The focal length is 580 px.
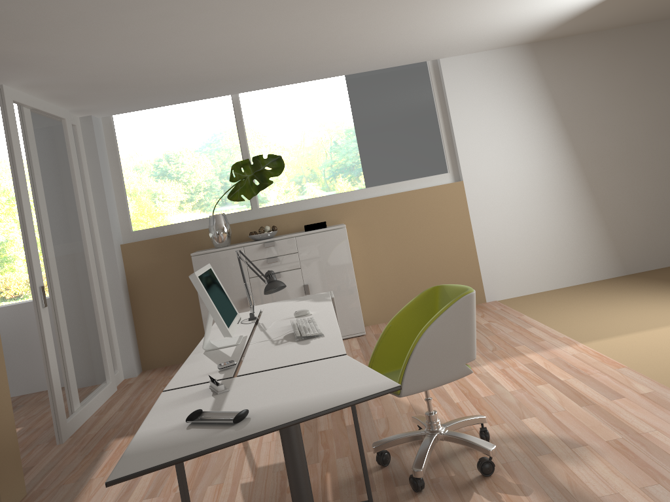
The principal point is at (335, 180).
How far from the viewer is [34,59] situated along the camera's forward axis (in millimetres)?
3775

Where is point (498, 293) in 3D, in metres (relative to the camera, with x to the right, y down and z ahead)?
(1.73, 1.20, 6.07)

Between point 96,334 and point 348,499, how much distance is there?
10.8 ft

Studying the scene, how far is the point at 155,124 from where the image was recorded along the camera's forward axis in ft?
19.9

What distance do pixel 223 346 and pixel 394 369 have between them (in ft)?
3.00

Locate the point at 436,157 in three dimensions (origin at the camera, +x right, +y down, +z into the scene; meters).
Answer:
(1.10, -0.24, 6.20)

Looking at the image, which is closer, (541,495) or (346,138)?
(541,495)

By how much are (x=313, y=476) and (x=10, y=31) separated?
2920 mm

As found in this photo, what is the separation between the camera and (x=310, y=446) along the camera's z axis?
328 centimetres

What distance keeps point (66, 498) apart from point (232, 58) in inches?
125

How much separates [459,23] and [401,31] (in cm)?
52

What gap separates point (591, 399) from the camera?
3218 millimetres

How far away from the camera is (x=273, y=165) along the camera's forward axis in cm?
577

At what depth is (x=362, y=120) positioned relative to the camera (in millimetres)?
6179

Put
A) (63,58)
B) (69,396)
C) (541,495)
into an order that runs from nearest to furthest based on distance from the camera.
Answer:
(541,495), (63,58), (69,396)

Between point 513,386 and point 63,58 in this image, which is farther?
point 63,58

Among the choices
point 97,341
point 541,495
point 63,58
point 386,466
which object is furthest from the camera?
point 97,341

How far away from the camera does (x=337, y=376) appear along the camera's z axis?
2.21 m

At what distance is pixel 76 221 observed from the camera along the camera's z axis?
5.13 meters

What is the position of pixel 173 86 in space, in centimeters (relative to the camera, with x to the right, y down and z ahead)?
(-146, -84, 519)

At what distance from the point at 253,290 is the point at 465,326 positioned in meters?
3.16

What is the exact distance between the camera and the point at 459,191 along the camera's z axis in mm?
6085

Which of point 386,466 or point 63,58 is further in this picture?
point 63,58
